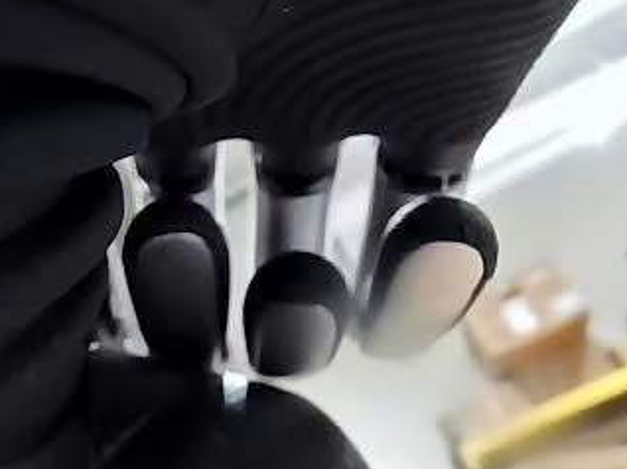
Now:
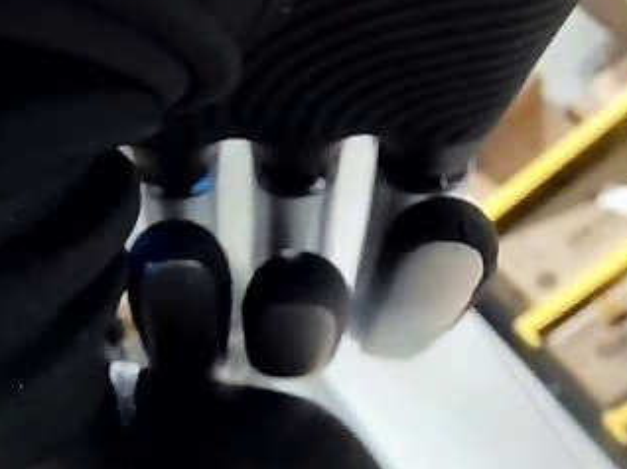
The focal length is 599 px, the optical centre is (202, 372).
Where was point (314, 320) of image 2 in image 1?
moved
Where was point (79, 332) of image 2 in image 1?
on the gripper
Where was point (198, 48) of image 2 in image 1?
on the gripper
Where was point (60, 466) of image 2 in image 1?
on the gripper
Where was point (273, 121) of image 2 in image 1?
on the gripper
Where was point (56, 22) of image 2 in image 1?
on the gripper
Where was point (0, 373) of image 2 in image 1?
on the gripper
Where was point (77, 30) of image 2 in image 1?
on the gripper
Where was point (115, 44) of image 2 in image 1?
on the gripper
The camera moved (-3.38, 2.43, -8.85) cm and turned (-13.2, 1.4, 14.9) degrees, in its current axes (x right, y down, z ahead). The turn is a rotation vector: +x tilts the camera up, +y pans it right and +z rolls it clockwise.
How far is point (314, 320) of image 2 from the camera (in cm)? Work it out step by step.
In image 1: it moved, so can't triangulate
Estimated depth ≈ 11.2 cm
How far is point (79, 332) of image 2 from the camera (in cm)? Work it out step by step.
In image 1: it moves with the camera, so can't triangulate
Estimated depth ≈ 8.2 cm
